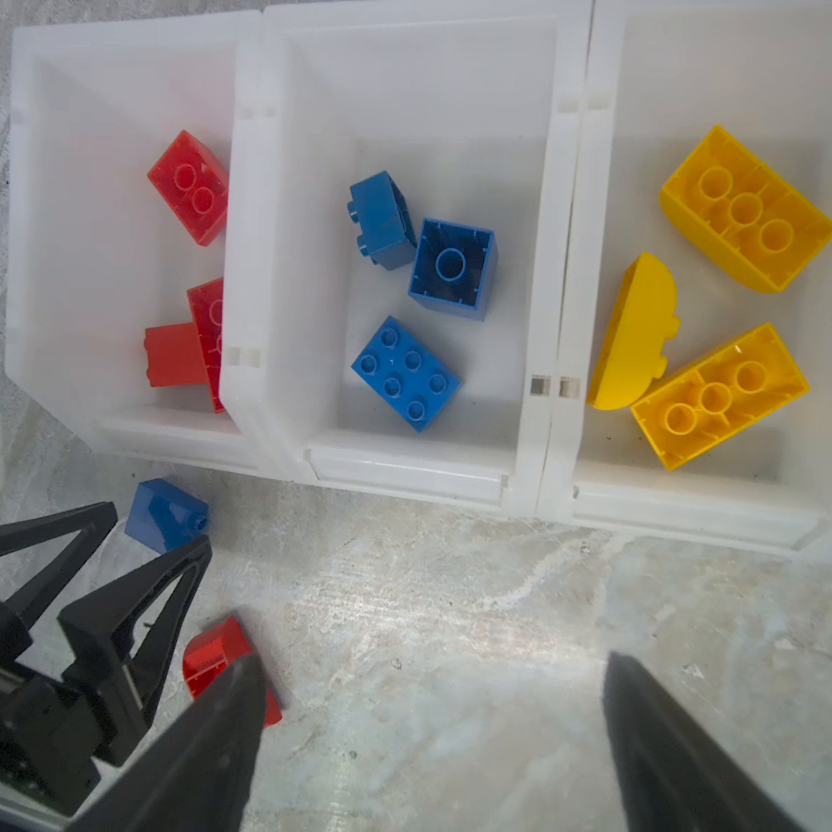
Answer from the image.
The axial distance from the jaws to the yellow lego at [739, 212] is 157 millimetres.
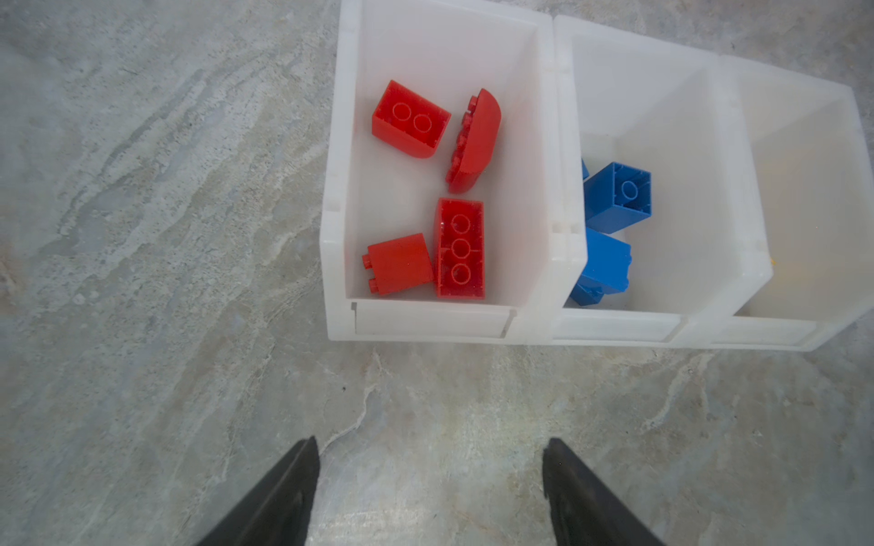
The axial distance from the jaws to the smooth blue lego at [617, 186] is 156 millimetres.
